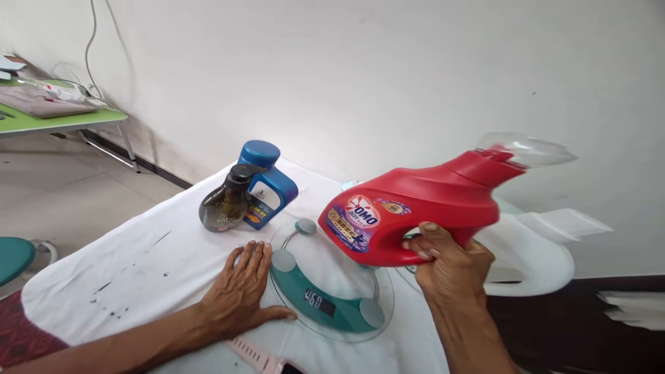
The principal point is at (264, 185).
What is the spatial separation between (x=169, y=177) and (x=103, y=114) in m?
0.55

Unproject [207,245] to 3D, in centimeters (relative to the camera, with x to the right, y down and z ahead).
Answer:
(-11.0, 15.4, 32.2)

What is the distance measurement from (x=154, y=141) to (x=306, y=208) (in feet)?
3.29

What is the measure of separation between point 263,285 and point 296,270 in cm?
7.9

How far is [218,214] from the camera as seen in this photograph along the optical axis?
0.26 m

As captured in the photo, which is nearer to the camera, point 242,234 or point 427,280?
point 427,280

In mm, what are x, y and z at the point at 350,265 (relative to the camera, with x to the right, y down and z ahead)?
(191, 237, 371)

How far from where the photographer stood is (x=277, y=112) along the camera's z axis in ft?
2.24

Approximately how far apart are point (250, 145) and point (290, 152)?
0.46 meters

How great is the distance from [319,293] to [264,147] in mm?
347

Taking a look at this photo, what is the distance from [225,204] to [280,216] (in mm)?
209

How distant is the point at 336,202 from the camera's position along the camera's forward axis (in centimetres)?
32.3

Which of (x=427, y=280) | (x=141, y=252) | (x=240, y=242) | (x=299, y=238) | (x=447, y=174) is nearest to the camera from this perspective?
(x=447, y=174)

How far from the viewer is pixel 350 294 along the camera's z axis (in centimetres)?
32.8

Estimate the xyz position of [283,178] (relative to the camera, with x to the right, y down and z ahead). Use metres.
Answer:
(0.031, -0.014, 0.279)

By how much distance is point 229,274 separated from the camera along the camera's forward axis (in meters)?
0.27

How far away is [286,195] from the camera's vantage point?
10.41 inches

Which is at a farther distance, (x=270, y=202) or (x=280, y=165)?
(x=280, y=165)

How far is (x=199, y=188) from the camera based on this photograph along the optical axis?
0.41 metres

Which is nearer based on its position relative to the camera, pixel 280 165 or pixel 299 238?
pixel 299 238

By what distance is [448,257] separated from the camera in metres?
0.20

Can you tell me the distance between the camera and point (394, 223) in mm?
238

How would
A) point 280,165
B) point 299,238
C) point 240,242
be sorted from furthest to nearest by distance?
point 280,165
point 299,238
point 240,242
